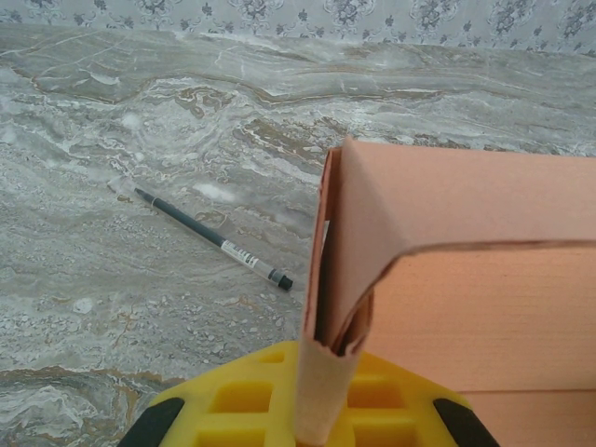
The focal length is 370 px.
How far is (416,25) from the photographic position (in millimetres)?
486

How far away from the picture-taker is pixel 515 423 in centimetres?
13.7

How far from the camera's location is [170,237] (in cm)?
24.7

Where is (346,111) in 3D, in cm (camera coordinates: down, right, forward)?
(-11.2, 4.4, 36.4)

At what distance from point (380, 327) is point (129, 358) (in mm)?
153

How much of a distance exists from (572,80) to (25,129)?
61.5 centimetres

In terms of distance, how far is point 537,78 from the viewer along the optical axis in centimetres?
46.4

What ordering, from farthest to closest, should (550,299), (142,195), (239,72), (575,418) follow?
(239,72) → (142,195) → (575,418) → (550,299)

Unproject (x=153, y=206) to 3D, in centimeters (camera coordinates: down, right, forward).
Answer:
(-1.3, -10.6, 25.9)

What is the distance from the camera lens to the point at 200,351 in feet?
0.67

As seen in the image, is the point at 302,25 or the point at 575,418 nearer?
the point at 575,418

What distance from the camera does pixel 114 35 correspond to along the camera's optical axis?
0.39 meters

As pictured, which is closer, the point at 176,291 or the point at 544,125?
the point at 176,291

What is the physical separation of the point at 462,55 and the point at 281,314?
1.428ft

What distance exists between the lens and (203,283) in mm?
230

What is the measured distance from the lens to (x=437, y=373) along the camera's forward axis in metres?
0.13

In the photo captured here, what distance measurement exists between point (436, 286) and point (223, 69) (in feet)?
1.16
